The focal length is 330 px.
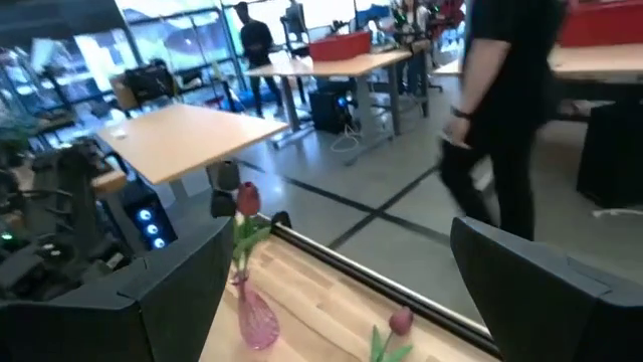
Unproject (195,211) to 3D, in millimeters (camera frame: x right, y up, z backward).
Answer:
(-970, -258, -2541)

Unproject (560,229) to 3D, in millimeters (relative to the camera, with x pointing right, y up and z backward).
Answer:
(1375, -294, -1853)

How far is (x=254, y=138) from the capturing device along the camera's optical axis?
1.632m

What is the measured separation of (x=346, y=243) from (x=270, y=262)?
1.372 meters

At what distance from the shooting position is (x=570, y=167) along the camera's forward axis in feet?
7.840

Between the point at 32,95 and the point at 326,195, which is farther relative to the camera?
the point at 32,95

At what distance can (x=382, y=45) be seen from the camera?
360.4 cm

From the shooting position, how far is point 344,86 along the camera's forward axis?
365.1 centimetres

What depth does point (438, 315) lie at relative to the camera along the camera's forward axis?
1.818ft

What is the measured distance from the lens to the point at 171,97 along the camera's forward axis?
3752mm

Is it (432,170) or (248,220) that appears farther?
(432,170)

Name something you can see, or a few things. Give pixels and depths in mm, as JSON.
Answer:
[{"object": "pink vase", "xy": [255, 322], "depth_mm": 566}]

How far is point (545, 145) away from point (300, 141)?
2.415 metres

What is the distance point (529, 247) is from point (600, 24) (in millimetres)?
2712

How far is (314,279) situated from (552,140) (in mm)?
2993

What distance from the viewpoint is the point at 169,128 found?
7.109 ft

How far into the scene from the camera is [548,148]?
8.902ft

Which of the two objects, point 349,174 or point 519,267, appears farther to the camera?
point 349,174
